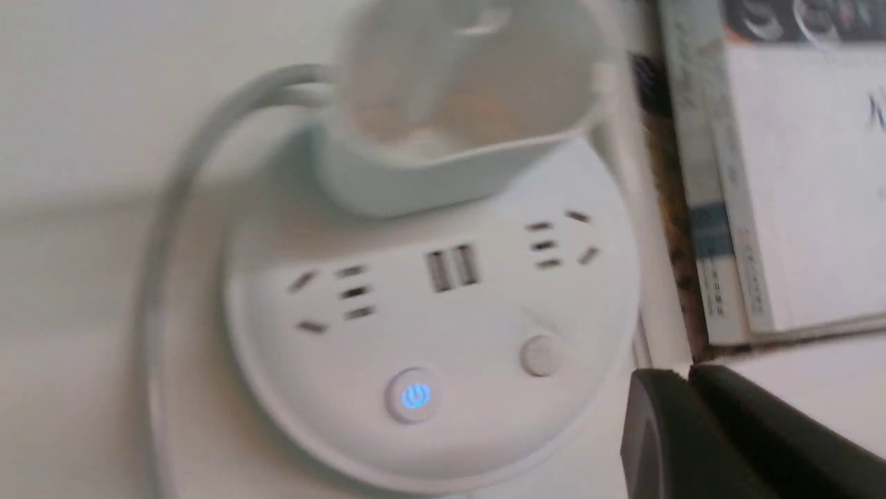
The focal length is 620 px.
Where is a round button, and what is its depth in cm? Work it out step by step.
Position in the image: (413, 389)
Edge pixels: (385, 395), (439, 395)
Size in pixels = 439 - 385 = 54 px
Actual size ≈ 1.6 cm
Depth = focal length × actual size / size in pixels = 620 × 1.6 / 54 = 18.4 cm
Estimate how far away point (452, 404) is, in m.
0.191
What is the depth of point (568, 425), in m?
0.200
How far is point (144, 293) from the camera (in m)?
0.204
